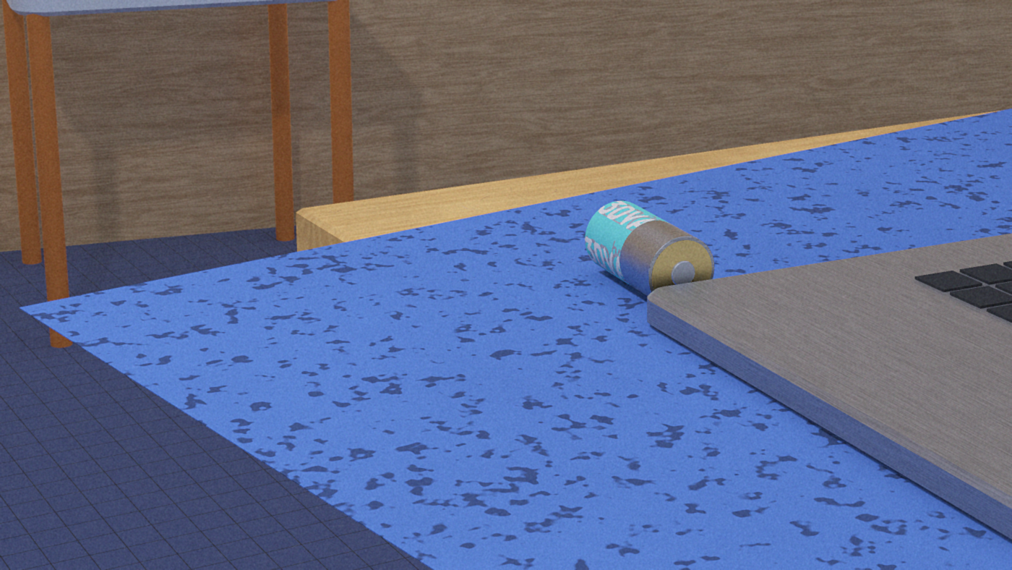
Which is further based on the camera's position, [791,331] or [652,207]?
[652,207]

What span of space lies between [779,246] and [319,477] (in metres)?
0.270

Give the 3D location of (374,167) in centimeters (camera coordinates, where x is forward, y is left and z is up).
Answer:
(307.7, 20.7, 18.5)

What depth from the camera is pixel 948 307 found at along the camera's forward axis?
0.638m

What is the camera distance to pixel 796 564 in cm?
48.6

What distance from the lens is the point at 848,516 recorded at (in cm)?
51.2

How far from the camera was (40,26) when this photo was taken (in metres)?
2.395

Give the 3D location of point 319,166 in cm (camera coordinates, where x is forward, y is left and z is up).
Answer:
(304.7, 29.0, 18.5)

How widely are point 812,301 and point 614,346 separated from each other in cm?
6.8

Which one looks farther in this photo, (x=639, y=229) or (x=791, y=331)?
(x=639, y=229)

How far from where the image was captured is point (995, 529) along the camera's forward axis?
50.0 centimetres

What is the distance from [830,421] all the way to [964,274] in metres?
0.135

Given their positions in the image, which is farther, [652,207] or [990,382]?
[652,207]

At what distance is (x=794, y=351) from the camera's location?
23.56 inches

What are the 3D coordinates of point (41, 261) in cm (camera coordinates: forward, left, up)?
(287.9, 68.4, 3.5)

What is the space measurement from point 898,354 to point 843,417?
0.162 feet

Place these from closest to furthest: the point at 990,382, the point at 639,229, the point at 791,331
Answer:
the point at 990,382
the point at 791,331
the point at 639,229

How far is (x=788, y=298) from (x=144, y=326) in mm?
215

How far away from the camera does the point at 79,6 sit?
239.7 centimetres

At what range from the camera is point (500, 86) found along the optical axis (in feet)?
10.186

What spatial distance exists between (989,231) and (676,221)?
4.80 inches

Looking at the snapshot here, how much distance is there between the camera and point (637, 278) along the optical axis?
67.3cm

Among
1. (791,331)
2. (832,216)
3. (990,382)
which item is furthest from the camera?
(832,216)
